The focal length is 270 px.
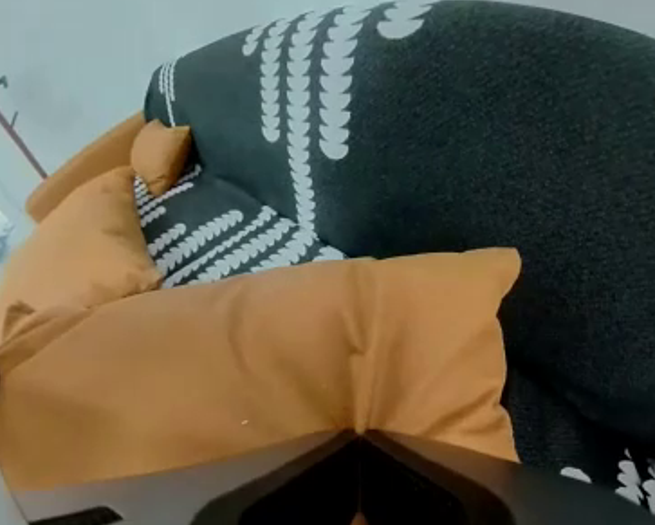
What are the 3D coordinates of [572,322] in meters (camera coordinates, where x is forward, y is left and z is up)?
(0.175, -0.211, -0.047)

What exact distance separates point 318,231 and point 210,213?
0.893 ft

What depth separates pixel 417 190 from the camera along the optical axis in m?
0.25

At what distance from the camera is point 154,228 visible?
0.58 m

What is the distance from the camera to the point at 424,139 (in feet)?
0.73

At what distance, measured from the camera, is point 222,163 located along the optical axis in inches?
23.17

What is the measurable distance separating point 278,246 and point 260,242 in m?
0.04

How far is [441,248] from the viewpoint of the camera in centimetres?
26.0

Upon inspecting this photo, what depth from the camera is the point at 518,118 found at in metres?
0.15

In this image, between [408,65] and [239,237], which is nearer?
[408,65]

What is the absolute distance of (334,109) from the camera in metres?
0.29

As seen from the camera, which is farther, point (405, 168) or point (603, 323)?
point (405, 168)

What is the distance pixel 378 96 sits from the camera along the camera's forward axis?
0.24 metres

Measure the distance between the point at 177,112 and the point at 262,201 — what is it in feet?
1.42

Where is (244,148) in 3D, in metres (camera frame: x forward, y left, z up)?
(0.481, 0.152, 0.206)

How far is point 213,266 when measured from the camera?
445 mm

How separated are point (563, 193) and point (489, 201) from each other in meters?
0.06

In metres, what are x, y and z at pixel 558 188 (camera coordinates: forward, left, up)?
(0.151, -0.161, 0.058)

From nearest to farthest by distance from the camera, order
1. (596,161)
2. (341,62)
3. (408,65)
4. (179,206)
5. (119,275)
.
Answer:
(596,161), (408,65), (341,62), (119,275), (179,206)

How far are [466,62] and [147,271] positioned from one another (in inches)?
16.71

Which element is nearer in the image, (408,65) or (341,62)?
(408,65)

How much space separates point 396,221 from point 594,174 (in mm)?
192

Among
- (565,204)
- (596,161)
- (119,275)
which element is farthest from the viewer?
(119,275)
